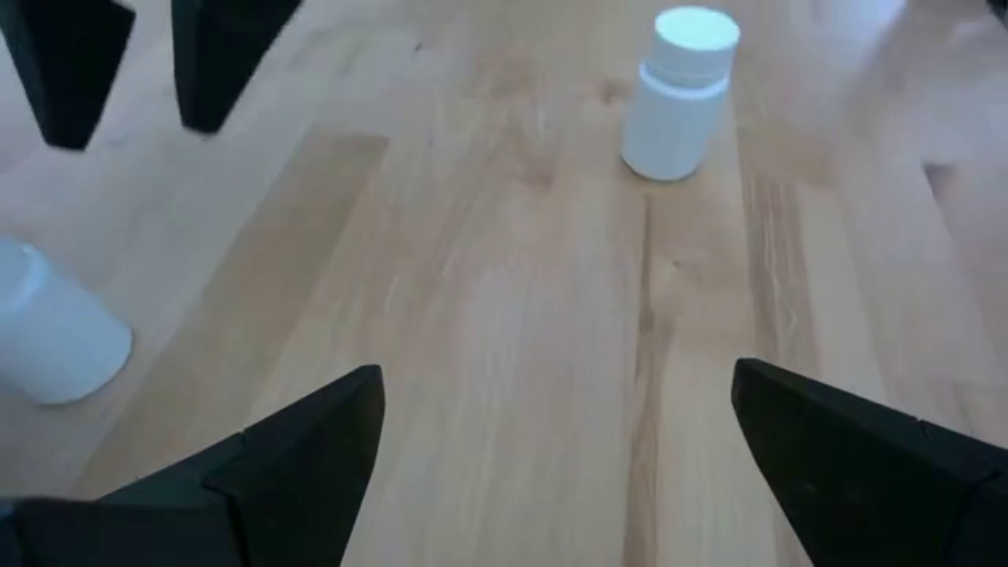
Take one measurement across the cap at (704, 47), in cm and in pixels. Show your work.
Real span ≈ 3.2 cm
Opposite edges: (655, 37), (732, 53)
Span in pixels = √((732 - 655)² + (53 - 37)²) = 79 px
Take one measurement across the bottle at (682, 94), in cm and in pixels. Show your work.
Real span ≈ 3.9 cm
Opposite edges: (638, 82), (722, 105)
Span in pixels = √((722 - 638)² + (105 - 82)²) = 87 px
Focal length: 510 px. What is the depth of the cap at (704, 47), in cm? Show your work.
Distance from the camera = focal length · real span / span in pixels = 510 · 3.2 / 79 = 20.7 cm
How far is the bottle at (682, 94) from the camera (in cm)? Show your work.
Distance from the camera = focal length · real span / span in pixels = 510 · 3.9 / 87 = 22.9 cm
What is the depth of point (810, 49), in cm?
33.1
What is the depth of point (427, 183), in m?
0.259
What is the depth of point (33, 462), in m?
0.178
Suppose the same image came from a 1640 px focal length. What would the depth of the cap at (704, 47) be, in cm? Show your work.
Distance from the camera = focal length · real span / span in pixels = 1640 · 3.2 / 79 = 66.4 cm
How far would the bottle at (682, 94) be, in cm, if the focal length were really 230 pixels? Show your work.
Distance from the camera = focal length · real span / span in pixels = 230 · 3.9 / 87 = 10.3 cm
